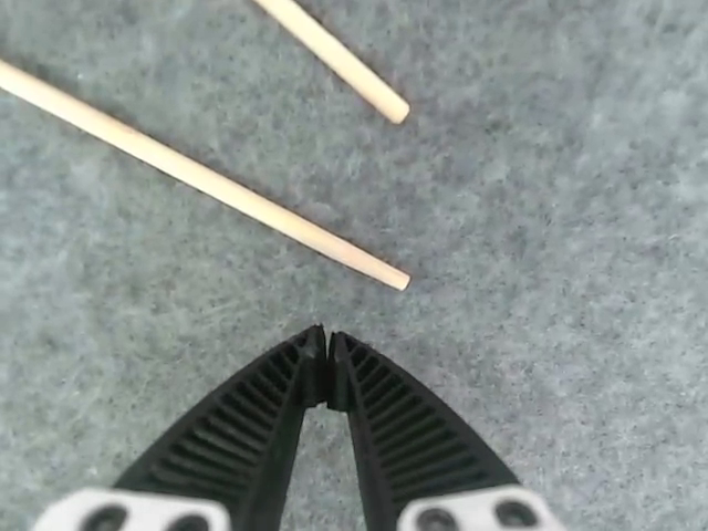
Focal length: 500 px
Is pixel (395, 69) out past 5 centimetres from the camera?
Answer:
yes
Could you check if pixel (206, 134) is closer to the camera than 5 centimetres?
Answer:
no
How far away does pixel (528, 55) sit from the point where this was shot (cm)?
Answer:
13.0 centimetres from the camera.
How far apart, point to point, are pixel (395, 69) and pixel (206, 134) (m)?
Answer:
Looks like 0.050 metres.
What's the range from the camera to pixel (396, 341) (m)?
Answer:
Roughly 0.139 metres.
